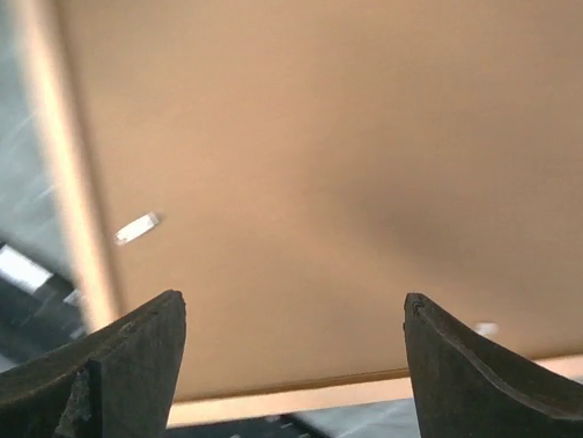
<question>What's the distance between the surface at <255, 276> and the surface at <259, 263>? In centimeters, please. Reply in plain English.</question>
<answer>The distance of the surface at <255, 276> from the surface at <259, 263> is about 0.8cm.</answer>
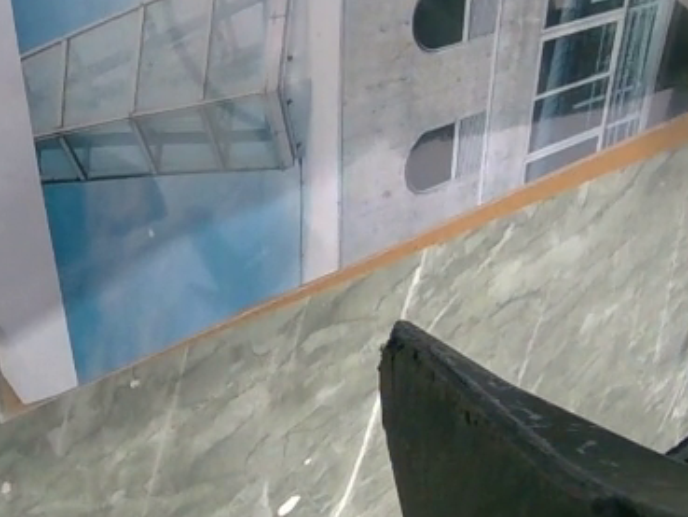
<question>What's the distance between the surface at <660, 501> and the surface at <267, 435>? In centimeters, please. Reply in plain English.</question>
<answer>The distance of the surface at <660, 501> from the surface at <267, 435> is about 15.5cm.</answer>
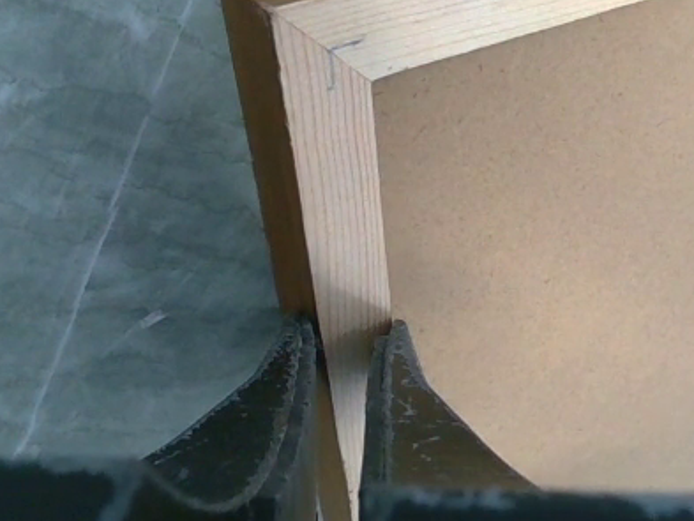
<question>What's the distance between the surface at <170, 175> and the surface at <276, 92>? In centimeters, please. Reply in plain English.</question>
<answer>The distance of the surface at <170, 175> from the surface at <276, 92> is about 2.9cm.</answer>
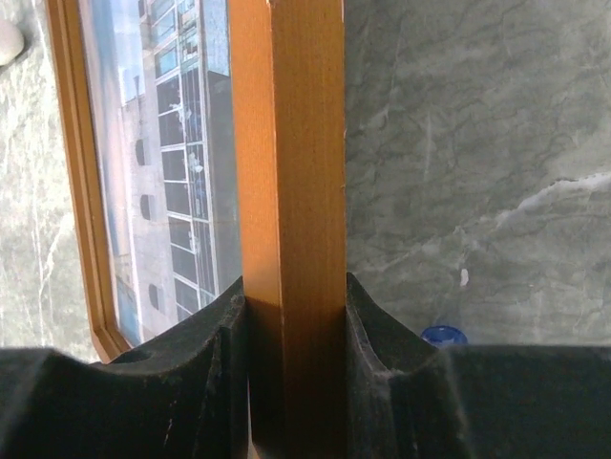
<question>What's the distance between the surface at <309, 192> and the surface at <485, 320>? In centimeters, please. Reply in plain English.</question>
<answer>The distance of the surface at <309, 192> from the surface at <485, 320> is about 12.9cm.</answer>
